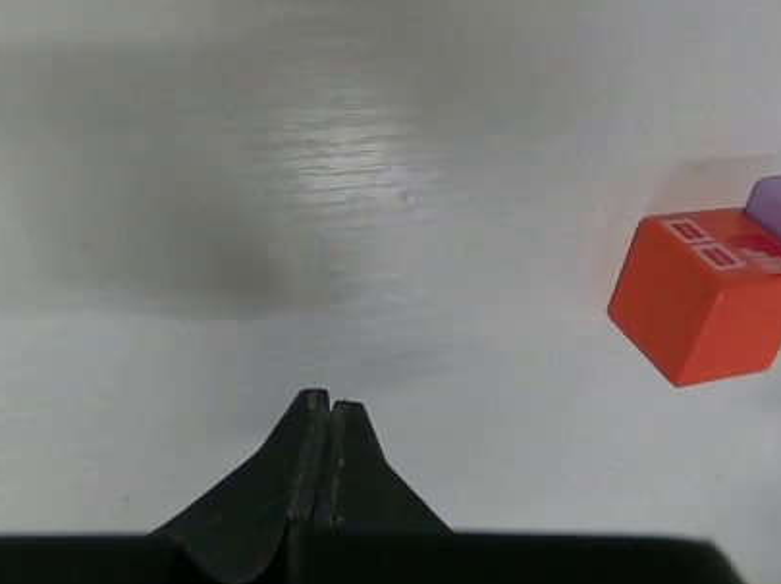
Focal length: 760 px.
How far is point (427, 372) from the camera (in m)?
0.184
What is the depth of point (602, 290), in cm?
18.7
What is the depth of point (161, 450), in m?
0.171
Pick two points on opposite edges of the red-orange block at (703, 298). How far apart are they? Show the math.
Real size ≈ 4.1 cm
Endpoints: (660, 371), (750, 220)
Apparent size = √((750 − 660)² + (371 − 220)²) = 176 px
